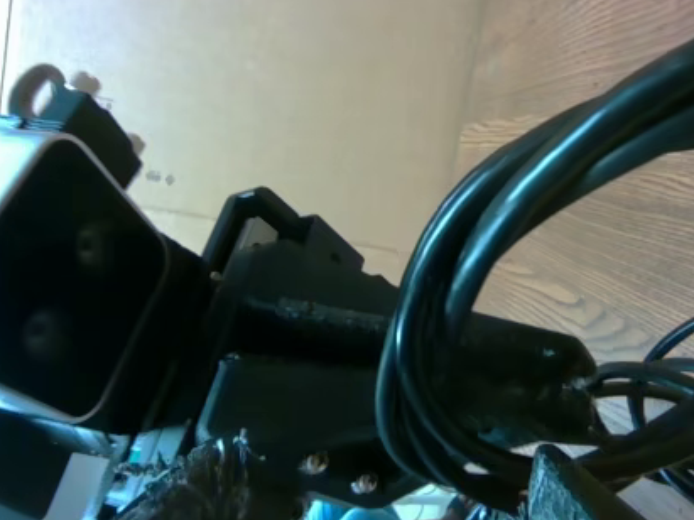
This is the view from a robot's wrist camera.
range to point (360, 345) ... 0.12 meters
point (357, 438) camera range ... 0.11 meters
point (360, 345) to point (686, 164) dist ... 0.33 meters
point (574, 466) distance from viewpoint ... 0.08 meters
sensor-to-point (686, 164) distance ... 0.35 meters
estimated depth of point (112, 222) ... 0.11 meters
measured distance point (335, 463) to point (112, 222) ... 0.07 meters
